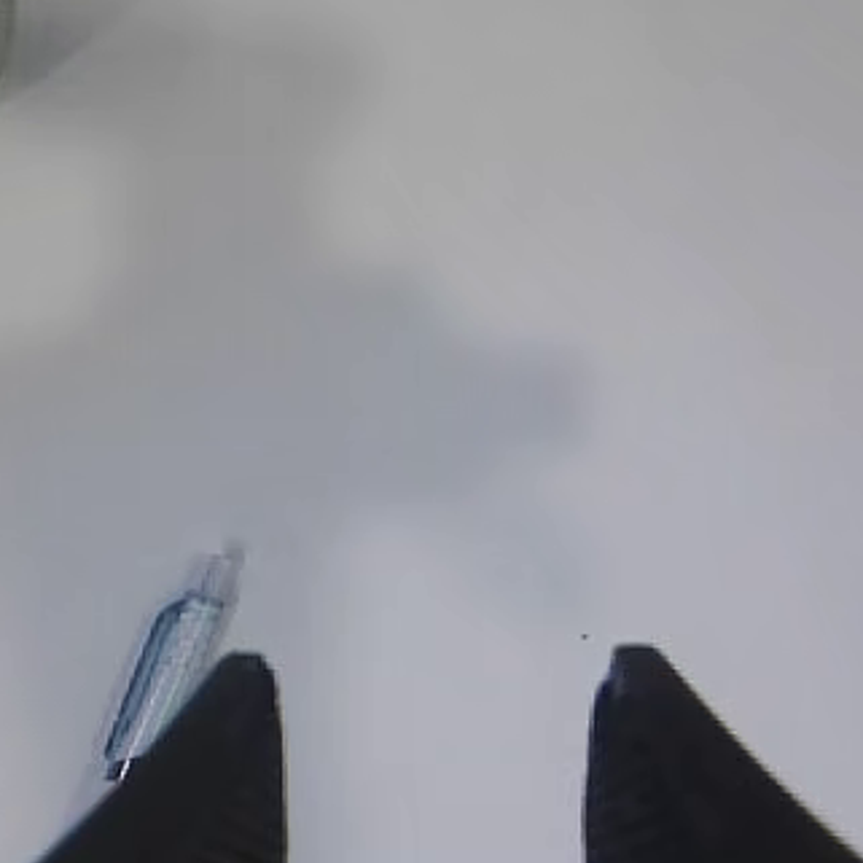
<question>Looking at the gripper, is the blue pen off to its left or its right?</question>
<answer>left</answer>
